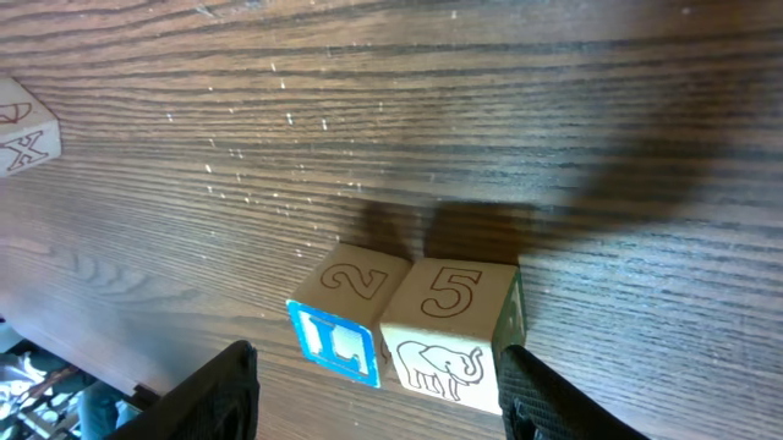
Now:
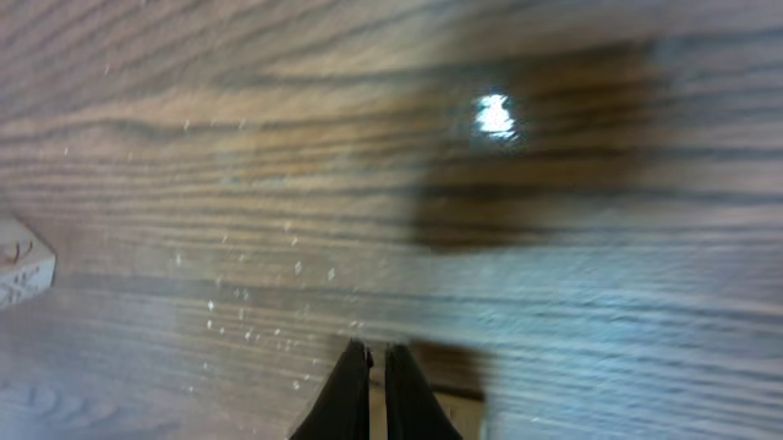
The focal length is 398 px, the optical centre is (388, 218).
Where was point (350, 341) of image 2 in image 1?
[350, 204]
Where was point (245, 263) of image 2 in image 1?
[235, 116]
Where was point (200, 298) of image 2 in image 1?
[197, 161]
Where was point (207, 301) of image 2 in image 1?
[204, 163]
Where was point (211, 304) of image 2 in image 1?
[208, 167]
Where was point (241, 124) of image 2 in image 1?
out of view
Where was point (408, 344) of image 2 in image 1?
[412, 205]
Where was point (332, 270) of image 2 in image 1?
[326, 119]
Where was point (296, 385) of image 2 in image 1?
[299, 253]
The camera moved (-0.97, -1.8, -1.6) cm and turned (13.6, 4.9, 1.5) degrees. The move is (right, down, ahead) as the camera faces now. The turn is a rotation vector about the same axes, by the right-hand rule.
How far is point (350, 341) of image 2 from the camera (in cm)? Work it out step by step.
Same point in image 1: (350, 204)
Lens distortion: small
Corrected for the turn = (350, 204) rotated by (-13.6, -4.9, -1.5) degrees = (315, 302)
Shift in y = 302 - 341 = -39 px
Pixels from centre = 302 - 218 = 84 px
Depth = (focal length * move down - pixels from centre * move ahead) / shift = (398 * (-1.8) - 84 * (-1.6)) / (-39) = (-716.4 - (-134.4)) / (-39) = -582 / (-39) = 14.9 cm
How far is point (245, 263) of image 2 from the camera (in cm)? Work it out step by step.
Same point in image 1: (235, 116)
Lens distortion: small
Corrected for the turn = (235, 116) rotated by (-13.6, -4.9, -1.5) degrees = (198, 215)
Shift in y = 215 - 263 = -48 px
Pixels from centre = 215 - 218 = -3 px
Depth = (focal length * move down - pixels from centre * move ahead) / shift = (398 * (-1.8) - (-3) * (-1.6)) / (-48) = (-716.4 - 4.8) / (-48) = -721.2 / (-48) = 15.0 cm
